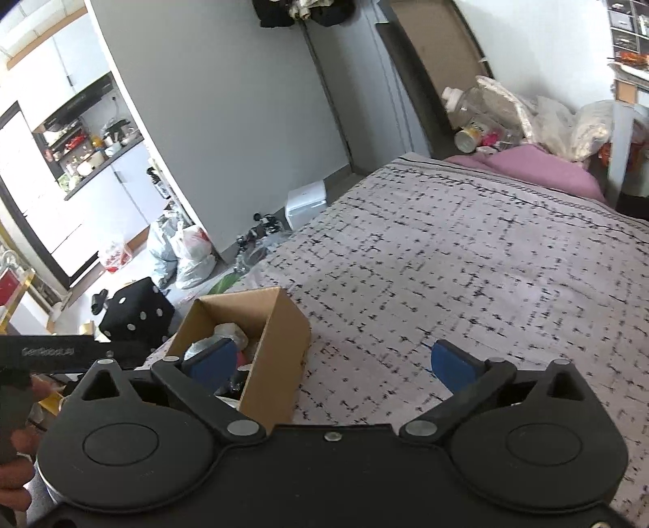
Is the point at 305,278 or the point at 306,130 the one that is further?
the point at 306,130

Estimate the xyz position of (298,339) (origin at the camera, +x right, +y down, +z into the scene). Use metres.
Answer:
(-0.042, 0.086, 0.357)

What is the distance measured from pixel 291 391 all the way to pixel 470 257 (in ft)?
0.97

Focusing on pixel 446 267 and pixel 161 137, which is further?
pixel 161 137

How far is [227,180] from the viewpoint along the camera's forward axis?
1314 millimetres

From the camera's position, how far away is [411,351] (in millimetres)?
329

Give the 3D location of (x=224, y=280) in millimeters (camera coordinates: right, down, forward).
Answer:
(-507, 57, 1356)

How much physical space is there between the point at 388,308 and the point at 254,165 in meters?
1.21

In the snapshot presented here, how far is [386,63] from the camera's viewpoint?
3.390 ft

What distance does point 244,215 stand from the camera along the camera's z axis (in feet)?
4.72

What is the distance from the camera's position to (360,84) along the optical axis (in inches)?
48.09

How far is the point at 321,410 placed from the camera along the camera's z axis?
31.3 centimetres

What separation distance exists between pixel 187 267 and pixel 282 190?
2.031 feet

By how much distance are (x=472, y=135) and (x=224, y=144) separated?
3.440 feet

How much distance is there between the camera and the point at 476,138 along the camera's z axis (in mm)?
658

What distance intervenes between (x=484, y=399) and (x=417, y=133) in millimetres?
1321

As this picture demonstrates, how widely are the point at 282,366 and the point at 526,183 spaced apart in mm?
499

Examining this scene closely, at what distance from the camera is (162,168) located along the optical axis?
119.5 centimetres

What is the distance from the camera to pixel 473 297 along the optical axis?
350 mm

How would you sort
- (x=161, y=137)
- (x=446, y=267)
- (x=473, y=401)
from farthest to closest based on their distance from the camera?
(x=161, y=137) > (x=446, y=267) > (x=473, y=401)

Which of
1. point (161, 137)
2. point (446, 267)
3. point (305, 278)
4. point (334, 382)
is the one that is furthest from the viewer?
point (161, 137)

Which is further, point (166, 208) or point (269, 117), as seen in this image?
point (166, 208)

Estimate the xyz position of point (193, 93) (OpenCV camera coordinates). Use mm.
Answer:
(-600, -747, 1046)
